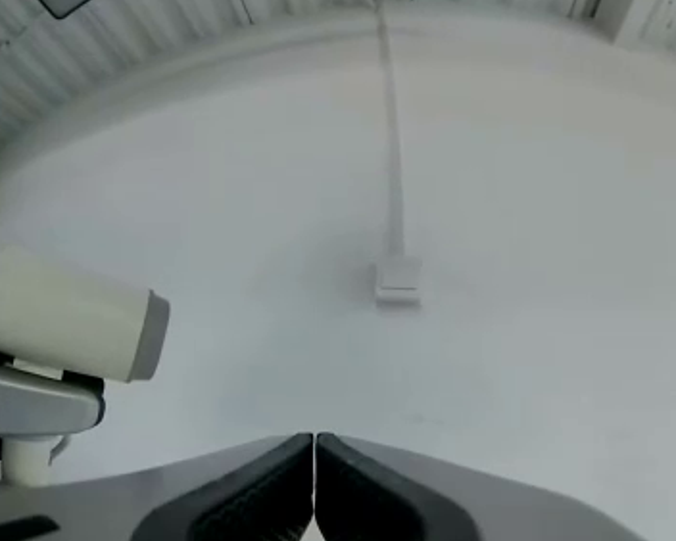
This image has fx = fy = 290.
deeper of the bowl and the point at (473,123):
No bowl visible.
small box (x, y):
(398,281)
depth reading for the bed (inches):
Can't see any bed.
depth order the point at (100,160) vs the point at (392,472) - farther:
point at (100,160)
the point at (546,474) to the point at (290,229) straight line (inches):
27.8
